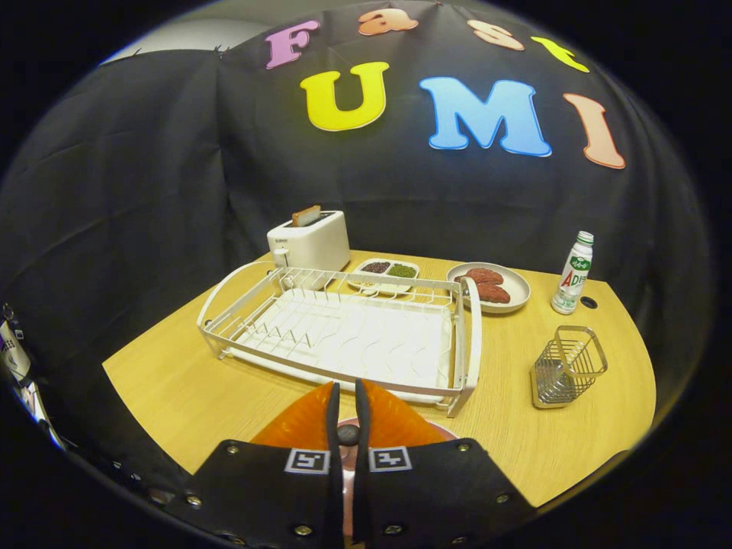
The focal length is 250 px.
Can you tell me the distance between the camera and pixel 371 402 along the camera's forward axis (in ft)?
0.364

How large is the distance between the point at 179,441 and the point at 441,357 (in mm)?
422

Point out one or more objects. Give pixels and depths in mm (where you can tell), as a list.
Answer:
- dish rack [473,335]: 247 mm
- white toaster [311,242]: 529 mm
- plate [348,481]
- spoon [348,435]
- wire basket [568,366]
- bottle [573,274]

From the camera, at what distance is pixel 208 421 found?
0.236 metres

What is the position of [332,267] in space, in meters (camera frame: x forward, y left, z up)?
(0.633, 0.084, 0.022)

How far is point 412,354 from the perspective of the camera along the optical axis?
367mm

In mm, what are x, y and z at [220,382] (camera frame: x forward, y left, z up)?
(318, 233, -199)

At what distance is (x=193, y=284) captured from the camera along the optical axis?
791mm

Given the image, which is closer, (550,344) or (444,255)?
(550,344)

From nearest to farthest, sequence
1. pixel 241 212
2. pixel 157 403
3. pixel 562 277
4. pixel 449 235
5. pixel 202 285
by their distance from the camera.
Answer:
pixel 157 403 → pixel 562 277 → pixel 449 235 → pixel 202 285 → pixel 241 212

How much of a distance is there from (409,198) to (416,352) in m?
0.525

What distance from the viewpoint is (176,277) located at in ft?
2.367

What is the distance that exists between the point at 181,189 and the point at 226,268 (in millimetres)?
426

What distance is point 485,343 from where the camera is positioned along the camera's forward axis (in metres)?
0.387

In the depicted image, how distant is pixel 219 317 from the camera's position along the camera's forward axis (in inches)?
14.67

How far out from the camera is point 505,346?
14.55 inches

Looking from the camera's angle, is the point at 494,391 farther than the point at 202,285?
No

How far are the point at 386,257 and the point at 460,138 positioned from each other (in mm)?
474
